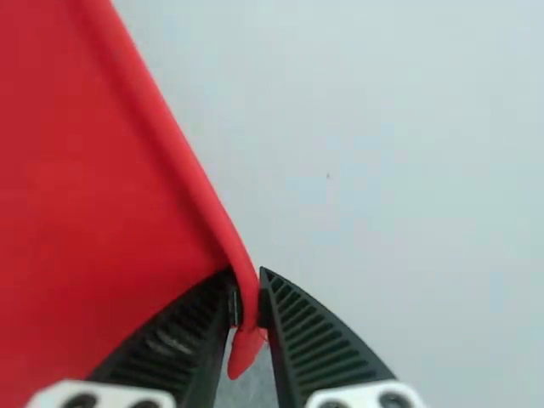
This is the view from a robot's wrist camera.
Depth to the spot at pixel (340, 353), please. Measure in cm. Somewhere near 9.0 cm.
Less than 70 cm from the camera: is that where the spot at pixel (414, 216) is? Yes
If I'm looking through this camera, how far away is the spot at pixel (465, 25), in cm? I'd say 24.7 cm.
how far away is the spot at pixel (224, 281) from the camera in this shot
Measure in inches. Approximately 4.7 in.
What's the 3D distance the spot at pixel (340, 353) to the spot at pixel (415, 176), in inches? About 8.5 in, straight-line.
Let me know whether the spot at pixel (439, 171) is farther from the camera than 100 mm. Yes
